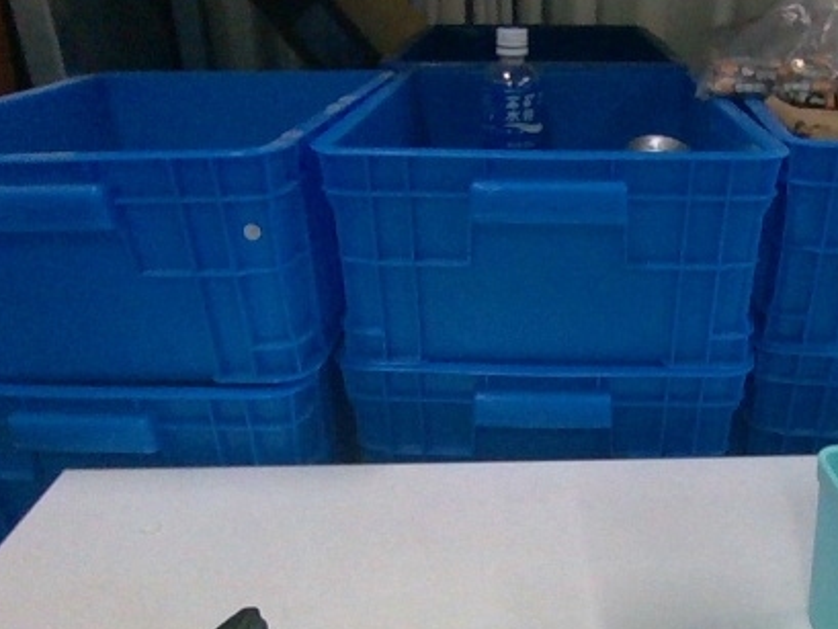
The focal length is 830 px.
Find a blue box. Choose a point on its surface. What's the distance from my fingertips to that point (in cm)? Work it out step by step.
Where the fingertips would meet: at (616, 620), depth: about 10.0 cm
Blue box: at (572, 253), depth: about 57.2 cm
Forward = object depth - fingertip depth = 57.2 - 10.0 = 47.2 cm
Right of the fingertips: about 1.1 cm
Down from the fingertips: about -14.7 cm
Distance = sqrt(forward^2 + right^2 + down^2) = sqrt(47.2^2 + 1.1^2 + (-14.7)^2) = 49.4 cm
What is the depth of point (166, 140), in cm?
85.9
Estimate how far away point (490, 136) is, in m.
0.85
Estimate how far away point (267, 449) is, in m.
0.60
